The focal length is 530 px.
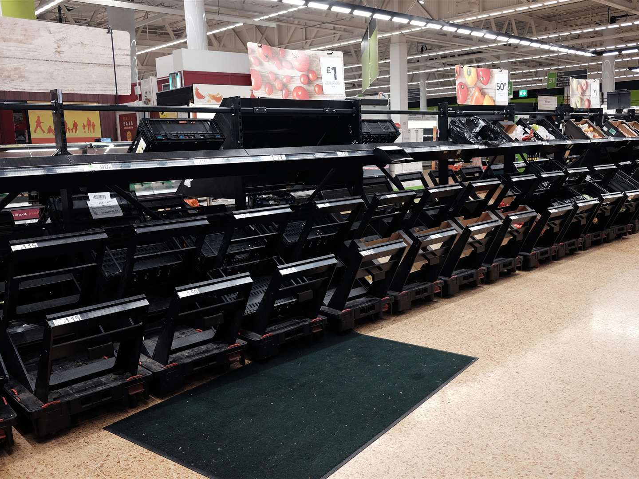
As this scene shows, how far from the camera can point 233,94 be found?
8079 millimetres

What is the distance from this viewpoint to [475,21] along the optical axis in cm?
1676

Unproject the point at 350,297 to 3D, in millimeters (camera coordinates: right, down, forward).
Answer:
(226, 424, 3899)

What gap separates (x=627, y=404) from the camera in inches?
98.4

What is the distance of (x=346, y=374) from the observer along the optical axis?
2979mm

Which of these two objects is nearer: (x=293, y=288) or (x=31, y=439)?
(x=31, y=439)

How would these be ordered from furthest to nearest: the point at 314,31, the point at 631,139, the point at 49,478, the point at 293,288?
the point at 314,31 > the point at 631,139 > the point at 293,288 > the point at 49,478

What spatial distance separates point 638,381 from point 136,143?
123 inches

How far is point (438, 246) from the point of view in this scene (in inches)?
169

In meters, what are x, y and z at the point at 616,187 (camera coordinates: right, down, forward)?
(3.68, -0.65, 6.51)

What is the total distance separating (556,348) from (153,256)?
2.44m

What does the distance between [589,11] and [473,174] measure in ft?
47.9

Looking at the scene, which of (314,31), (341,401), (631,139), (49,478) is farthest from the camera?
(314,31)

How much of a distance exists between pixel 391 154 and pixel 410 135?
11.0 m

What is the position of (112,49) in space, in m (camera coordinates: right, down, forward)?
(-1.13, -1.04, 2.95)

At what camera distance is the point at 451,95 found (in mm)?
34116

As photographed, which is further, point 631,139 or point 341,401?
point 631,139

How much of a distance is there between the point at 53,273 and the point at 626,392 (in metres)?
2.82

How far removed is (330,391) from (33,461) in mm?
1349

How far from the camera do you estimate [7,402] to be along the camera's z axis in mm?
2539

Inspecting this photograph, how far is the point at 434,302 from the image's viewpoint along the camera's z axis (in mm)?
4237

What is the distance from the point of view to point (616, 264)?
206 inches

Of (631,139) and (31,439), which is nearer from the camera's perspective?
(31,439)
